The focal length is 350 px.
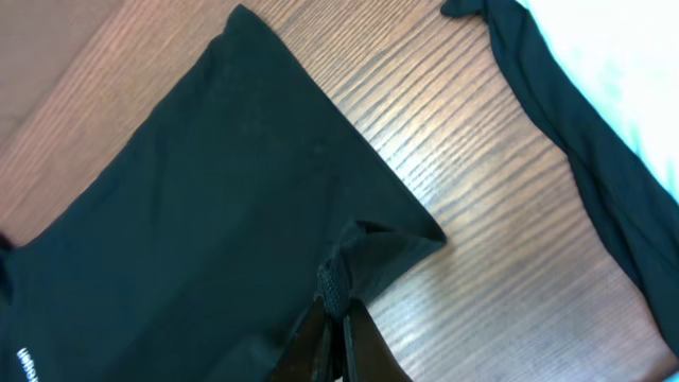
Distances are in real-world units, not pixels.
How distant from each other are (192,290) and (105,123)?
20.5 centimetres

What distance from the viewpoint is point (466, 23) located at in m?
0.26

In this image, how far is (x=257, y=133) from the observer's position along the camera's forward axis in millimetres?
311

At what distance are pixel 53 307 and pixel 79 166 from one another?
15.7 centimetres

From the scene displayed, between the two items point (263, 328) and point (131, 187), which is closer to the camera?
point (263, 328)

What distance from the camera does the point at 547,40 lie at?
0.23 metres

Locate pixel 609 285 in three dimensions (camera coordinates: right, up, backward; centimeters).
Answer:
(18.0, -6.4, -22.5)

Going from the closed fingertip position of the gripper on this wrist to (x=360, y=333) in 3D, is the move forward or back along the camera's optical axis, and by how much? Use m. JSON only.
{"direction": "back", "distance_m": 0.026}

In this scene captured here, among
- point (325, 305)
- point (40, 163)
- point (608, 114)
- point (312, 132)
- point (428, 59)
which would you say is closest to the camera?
point (325, 305)

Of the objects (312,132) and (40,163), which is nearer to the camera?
(312,132)

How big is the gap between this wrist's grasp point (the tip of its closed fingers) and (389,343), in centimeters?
19.4

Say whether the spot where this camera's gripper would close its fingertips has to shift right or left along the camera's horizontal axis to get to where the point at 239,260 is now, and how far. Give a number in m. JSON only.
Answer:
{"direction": "left", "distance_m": 0.087}

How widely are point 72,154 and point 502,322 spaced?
1.484 ft

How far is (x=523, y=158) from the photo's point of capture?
24.6 centimetres

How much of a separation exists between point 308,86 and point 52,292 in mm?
359

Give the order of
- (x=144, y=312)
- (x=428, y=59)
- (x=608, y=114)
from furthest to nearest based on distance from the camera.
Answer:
(x=144, y=312) → (x=428, y=59) → (x=608, y=114)

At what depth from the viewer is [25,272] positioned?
15.27 inches

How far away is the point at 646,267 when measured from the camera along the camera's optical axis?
0.21 meters

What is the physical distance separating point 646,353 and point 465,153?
171mm

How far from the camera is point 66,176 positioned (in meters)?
0.38

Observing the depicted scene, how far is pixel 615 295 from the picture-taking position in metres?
0.22

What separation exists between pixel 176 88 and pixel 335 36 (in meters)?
0.17

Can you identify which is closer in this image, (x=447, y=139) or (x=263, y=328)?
(x=447, y=139)

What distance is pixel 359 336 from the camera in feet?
0.22

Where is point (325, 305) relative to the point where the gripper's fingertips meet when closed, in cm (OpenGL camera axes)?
(-0.3, 0.7, 1.0)

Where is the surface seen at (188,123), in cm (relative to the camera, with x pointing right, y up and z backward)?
(-14.4, 6.4, -33.3)

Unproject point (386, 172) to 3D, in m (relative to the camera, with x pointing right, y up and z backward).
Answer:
(0.040, 0.014, -0.274)
